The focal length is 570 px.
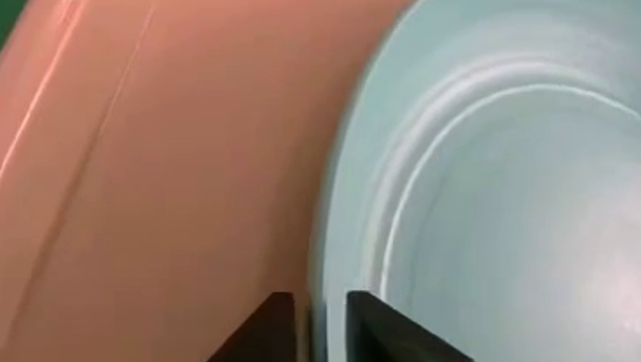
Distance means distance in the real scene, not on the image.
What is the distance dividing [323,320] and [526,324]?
0.267 ft

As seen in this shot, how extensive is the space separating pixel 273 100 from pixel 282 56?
1.4cm

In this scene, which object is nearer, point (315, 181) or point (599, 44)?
point (315, 181)

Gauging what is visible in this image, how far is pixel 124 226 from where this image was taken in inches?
4.62

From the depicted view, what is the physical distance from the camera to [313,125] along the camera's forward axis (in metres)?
0.149

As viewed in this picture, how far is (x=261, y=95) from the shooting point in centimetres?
14.5

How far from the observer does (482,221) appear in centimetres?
15.8

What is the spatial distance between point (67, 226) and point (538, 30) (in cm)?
14.4

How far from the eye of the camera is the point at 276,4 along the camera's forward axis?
0.157m

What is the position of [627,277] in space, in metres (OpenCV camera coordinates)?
(0.094, 0.030, 0.180)

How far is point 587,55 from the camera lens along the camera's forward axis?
191mm

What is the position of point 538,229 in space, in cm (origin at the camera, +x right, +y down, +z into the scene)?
(6.2, 1.4, 16.7)

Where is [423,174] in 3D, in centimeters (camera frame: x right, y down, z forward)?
(2.6, -0.2, 15.1)

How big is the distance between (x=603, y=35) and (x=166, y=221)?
0.494 ft

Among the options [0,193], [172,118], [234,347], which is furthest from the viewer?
[172,118]

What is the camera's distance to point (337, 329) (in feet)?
0.323

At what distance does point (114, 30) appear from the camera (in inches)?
5.11

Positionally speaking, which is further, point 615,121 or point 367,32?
point 615,121

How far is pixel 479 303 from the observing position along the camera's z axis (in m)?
0.148

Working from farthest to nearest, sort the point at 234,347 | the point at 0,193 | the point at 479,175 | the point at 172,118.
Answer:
1. the point at 479,175
2. the point at 172,118
3. the point at 0,193
4. the point at 234,347

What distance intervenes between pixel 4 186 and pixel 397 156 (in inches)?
3.52

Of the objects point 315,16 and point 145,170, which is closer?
point 145,170
